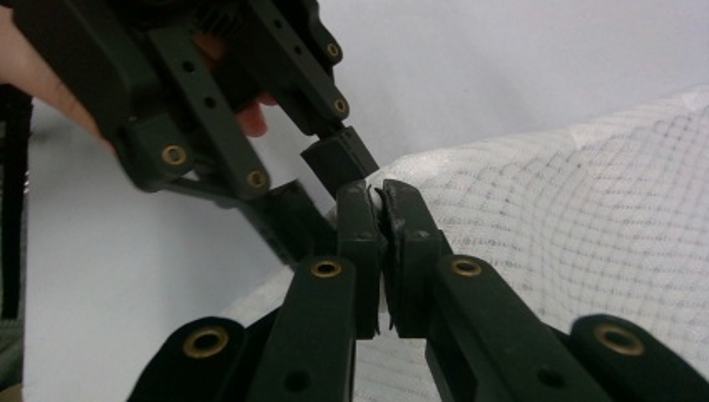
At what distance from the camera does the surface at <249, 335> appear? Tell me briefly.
Looks like 0.060 meters.

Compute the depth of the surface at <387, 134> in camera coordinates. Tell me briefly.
Looks like 0.199 meters.

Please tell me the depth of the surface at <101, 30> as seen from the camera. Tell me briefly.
Maybe 0.084 meters.

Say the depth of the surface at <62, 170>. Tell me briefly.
Roughly 0.209 meters from the viewpoint.

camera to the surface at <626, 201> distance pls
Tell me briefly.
The surface at <626, 201> sits about 0.162 meters away.

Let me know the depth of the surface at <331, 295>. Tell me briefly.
I'd say 0.062 meters.

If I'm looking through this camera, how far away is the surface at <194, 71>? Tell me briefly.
0.099 meters from the camera.

